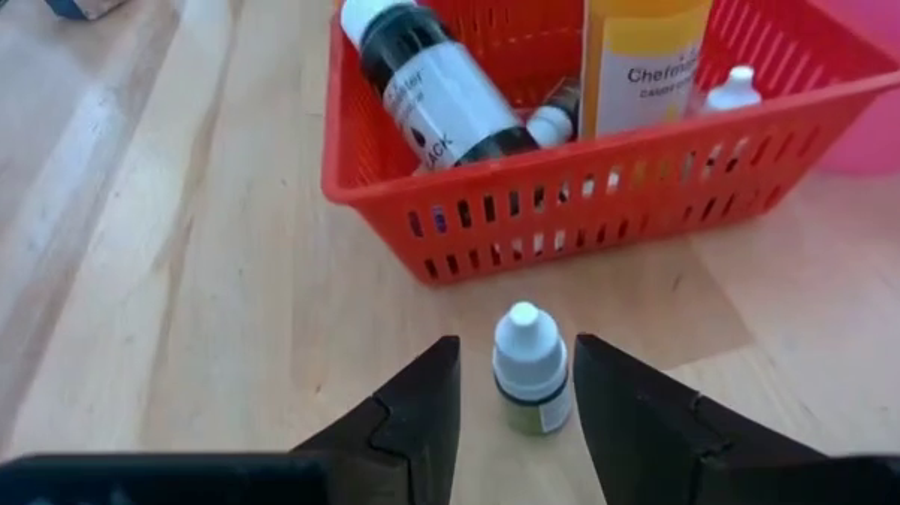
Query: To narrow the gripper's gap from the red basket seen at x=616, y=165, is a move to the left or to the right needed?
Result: right
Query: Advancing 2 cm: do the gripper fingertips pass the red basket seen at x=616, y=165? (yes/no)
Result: no
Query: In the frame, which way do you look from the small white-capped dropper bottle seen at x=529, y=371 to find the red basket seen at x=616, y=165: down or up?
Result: up
